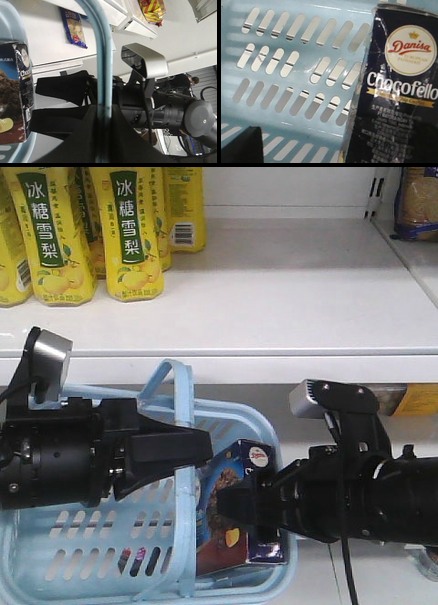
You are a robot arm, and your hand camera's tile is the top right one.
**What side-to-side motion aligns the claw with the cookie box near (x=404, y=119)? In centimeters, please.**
Around 3.0 centimeters right.

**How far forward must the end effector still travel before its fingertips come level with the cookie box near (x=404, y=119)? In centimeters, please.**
About 0.6 centimeters, forward only.

